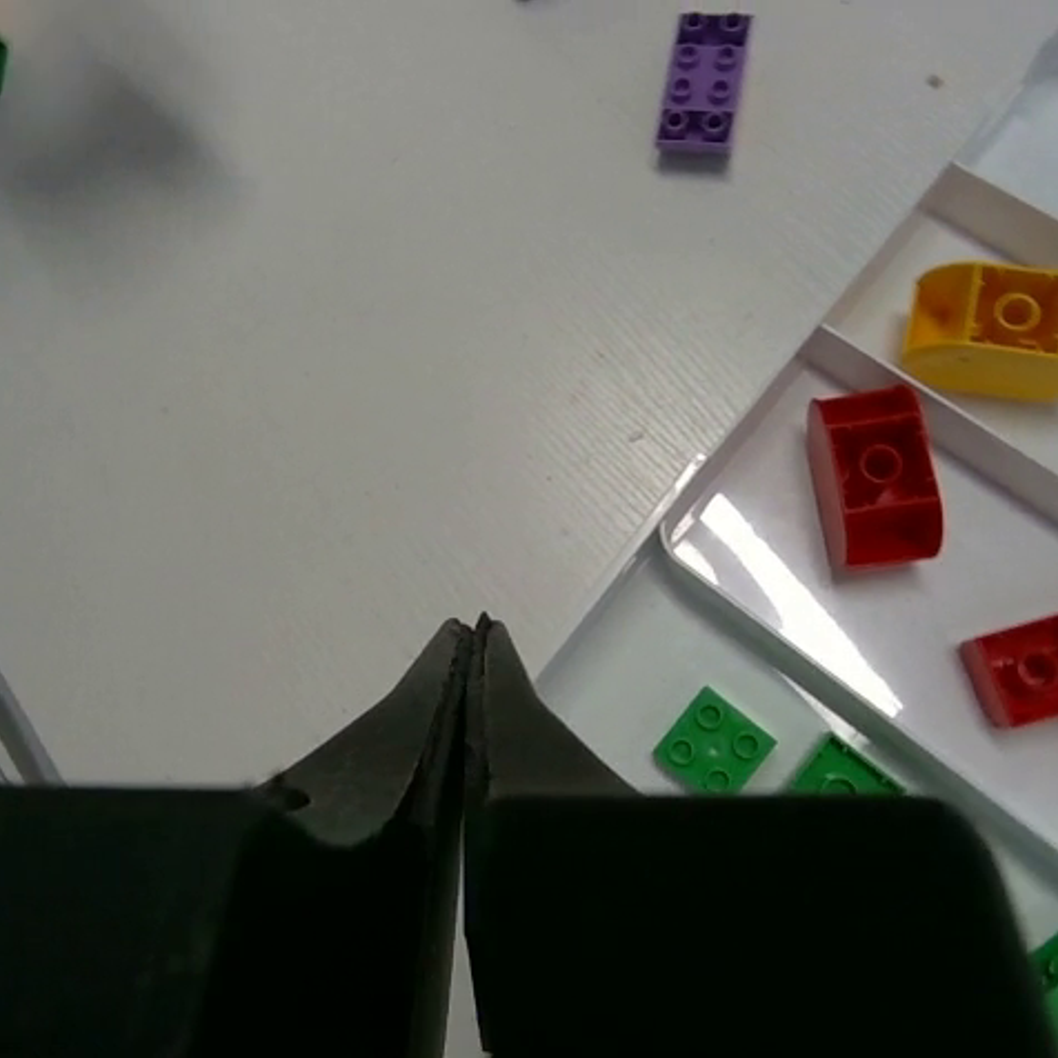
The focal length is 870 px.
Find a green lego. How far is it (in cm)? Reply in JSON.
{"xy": [716, 747], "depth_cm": 30.9}
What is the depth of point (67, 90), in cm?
46.2
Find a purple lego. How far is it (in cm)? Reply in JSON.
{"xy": [712, 43], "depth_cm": 36.9}
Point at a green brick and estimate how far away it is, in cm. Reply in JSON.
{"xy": [834, 770], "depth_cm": 30.8}
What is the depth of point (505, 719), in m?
0.100
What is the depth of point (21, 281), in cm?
44.2
